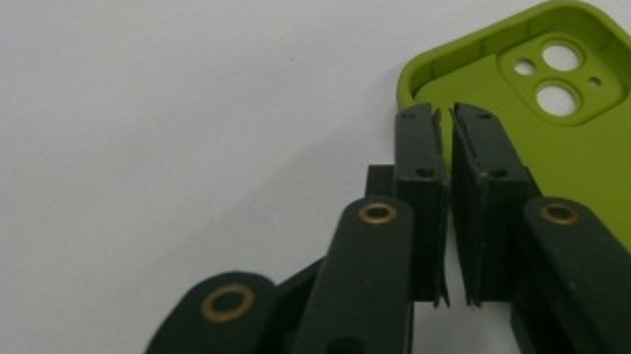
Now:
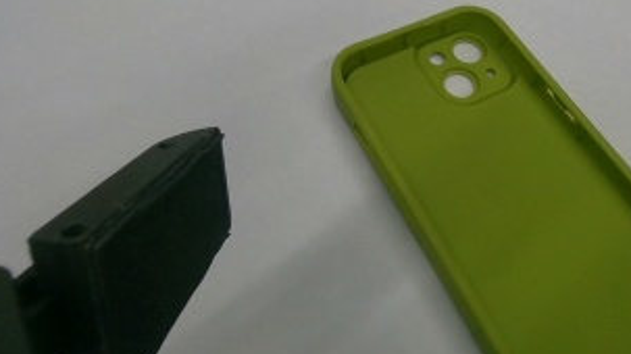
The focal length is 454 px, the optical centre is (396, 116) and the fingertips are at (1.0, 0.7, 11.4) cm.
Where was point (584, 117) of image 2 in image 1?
out of view
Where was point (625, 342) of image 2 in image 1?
out of view
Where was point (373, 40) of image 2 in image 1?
[448, 47]
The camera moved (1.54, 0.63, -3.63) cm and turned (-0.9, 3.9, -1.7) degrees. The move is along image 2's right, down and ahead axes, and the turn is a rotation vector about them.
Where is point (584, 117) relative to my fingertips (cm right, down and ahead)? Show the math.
Match in image 1: out of view, so can't triangulate
Depth: about 17.0 cm
Right of the camera = (x - centre x) * depth / focal length = (584 - 396) * 17.0 / 454 = 7.0 cm
Down from the camera = (y - centre y) * depth / focal length = (117 - 116) * 17.0 / 454 = 0.0 cm
Offset = (right, down, depth) - fingertips = (7.0, 0.0, 17.0) - (1.0, 0.7, 11.4) = (6.0, -0.7, 5.6) cm
Between the fingers? no
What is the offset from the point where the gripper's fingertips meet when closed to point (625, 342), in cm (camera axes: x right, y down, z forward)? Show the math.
Match in image 1: out of view, so can't triangulate
Depth: about 13.5 cm
Right of the camera = (x - centre x) * depth / focal length = (625 - 396) * 13.5 / 454 = 6.8 cm
Down from the camera = (y - centre y) * depth / focal length = (342 - 116) * 13.5 / 454 = 6.7 cm
Offset = (right, down, depth) - fingertips = (6.8, 6.7, 13.5) - (1.0, 0.7, 11.4) = (5.8, 6.0, 2.1) cm
Between the fingers? no
